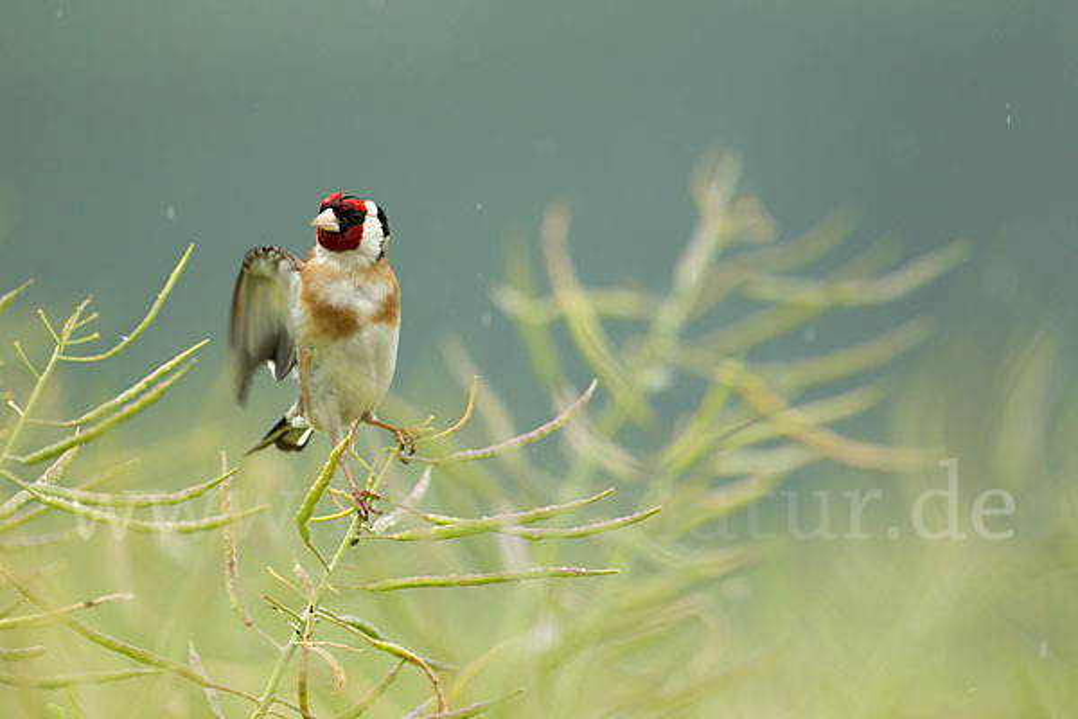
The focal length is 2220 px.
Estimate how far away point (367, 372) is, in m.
0.807
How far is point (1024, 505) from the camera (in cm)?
97.2
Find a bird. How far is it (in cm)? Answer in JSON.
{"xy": [322, 326], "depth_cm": 84.2}
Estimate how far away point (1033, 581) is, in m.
0.930
